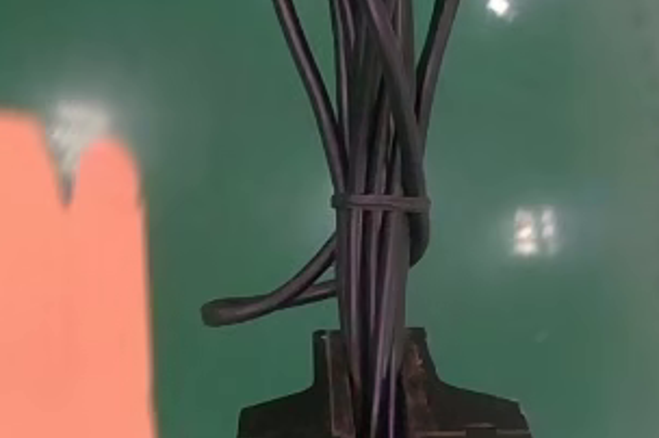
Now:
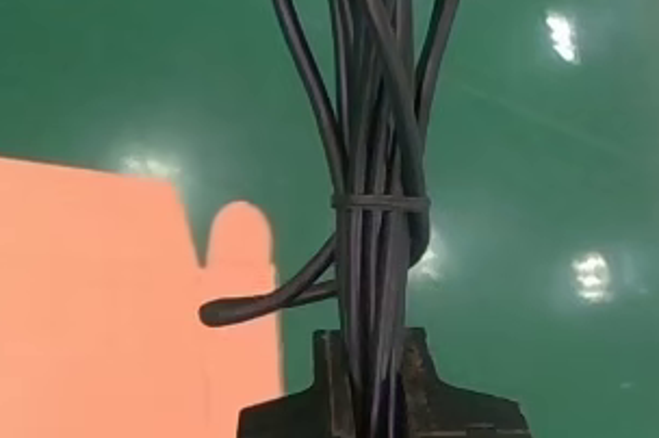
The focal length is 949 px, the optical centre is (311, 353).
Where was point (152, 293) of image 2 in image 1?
[18, 233]
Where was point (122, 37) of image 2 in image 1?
out of view
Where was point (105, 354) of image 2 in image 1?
out of view
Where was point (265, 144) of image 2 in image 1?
[149, 84]
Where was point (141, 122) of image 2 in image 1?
[16, 59]
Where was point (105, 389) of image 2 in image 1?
out of view
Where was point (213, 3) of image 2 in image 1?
out of view
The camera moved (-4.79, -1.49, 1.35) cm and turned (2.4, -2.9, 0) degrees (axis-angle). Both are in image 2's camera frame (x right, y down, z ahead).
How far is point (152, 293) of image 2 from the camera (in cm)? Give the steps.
Same point in image 1: (18, 233)
Lens distortion: small
Corrected for the turn = (18, 233) rotated by (-2.4, 2.9, 0) degrees = (71, 275)
Parallax in x = 71 − 152 = -81 px
Pixels from centre = 71 − 311 = -240 px
Depth = (focal length × move right − pixels from centre × move ahead) ÷ parallax = (949 × (-4.79) − (-240) × 1.35) ÷ (-81) = (-4545.71 − (-324)) ÷ (-81) = -4221.71 ÷ (-81) = 52.1 cm
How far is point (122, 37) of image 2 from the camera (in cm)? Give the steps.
Same point in image 1: out of view, so can't triangulate
Depth by eye ≈ 60.0 cm
